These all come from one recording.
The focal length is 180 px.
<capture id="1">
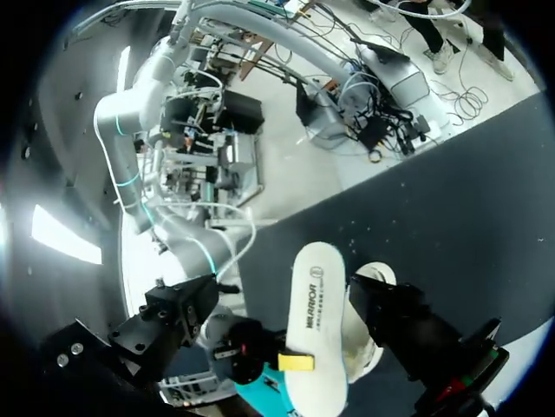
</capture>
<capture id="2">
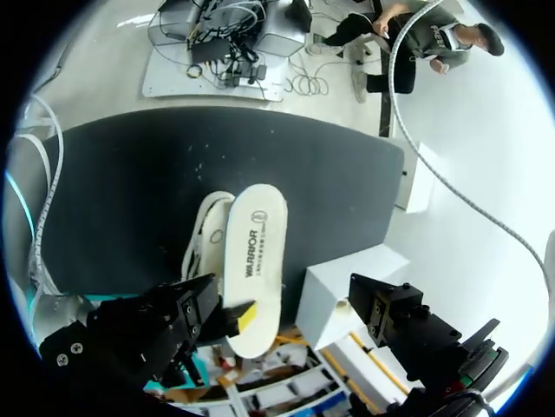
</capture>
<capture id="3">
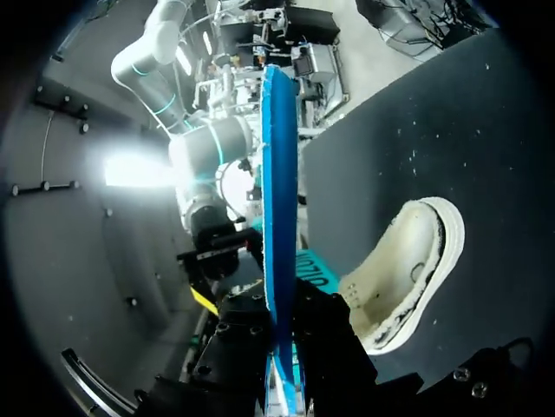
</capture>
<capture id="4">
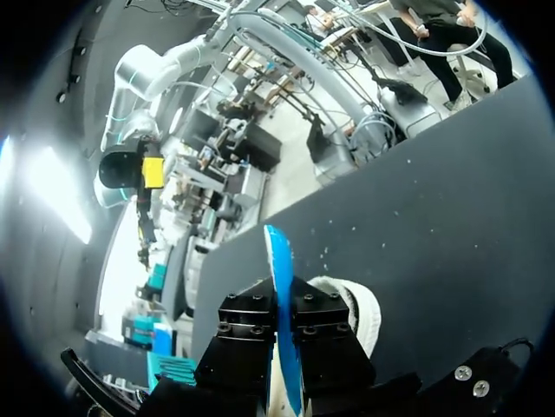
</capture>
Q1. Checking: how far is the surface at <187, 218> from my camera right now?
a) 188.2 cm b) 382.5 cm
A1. b)

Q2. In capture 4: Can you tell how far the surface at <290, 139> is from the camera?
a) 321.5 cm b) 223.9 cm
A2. b)

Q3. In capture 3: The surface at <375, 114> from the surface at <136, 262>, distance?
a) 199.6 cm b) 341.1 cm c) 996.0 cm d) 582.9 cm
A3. b)

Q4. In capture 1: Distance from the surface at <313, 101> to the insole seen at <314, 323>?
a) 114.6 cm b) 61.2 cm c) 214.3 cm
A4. a)

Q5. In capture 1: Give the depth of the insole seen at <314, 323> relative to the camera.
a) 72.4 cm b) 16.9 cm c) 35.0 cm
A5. b)

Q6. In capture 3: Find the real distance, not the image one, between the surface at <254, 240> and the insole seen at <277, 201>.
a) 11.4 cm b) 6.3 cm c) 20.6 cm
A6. c)

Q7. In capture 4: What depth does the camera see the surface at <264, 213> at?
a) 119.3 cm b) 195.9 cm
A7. b)

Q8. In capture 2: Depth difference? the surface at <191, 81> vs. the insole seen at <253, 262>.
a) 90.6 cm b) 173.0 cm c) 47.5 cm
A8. c)

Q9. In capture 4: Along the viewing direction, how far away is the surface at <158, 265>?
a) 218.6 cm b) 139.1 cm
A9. a)

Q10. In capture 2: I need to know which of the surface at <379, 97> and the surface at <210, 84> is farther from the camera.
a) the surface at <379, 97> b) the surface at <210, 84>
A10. a)

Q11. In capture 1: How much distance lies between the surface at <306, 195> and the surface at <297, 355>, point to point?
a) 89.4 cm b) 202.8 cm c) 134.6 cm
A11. c)

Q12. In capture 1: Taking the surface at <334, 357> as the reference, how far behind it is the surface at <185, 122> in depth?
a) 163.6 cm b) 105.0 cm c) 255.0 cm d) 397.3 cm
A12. a)

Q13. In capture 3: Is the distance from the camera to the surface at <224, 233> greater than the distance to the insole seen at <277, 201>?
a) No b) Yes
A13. b)

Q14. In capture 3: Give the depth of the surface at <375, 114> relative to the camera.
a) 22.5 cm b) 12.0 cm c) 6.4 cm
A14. a)

